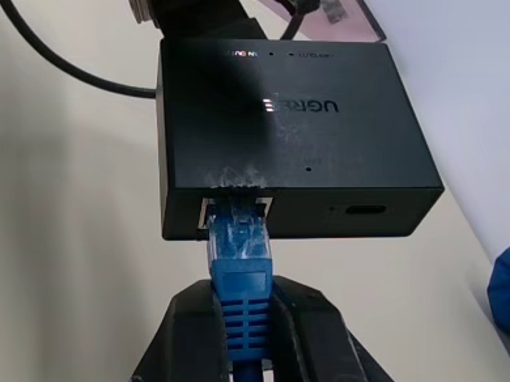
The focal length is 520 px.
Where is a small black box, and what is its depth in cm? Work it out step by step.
Pixel: (305, 127)
Endpoints: (160, 139), (423, 136)
Apparent size = √((423 − 160)² + (139 − 136)²) = 263 px
Actual size ≈ 6.0 cm
Depth = focal length × actual size / apparent size = 520 × 6.0 / 263 = 11.9 cm
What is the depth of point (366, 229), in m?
0.118
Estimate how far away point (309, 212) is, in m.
0.111
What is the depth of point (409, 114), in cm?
12.1
